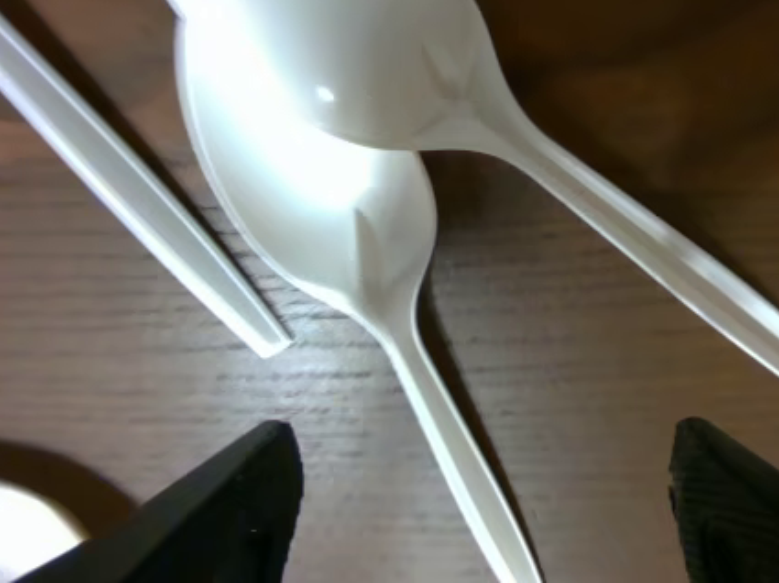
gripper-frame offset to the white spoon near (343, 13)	Left: 2 centimeters, up: 7 centimeters and forward: 3 centimeters.
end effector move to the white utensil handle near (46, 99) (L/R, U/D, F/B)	Left: 8 centimeters, up: 5 centimeters and forward: 4 centimeters.
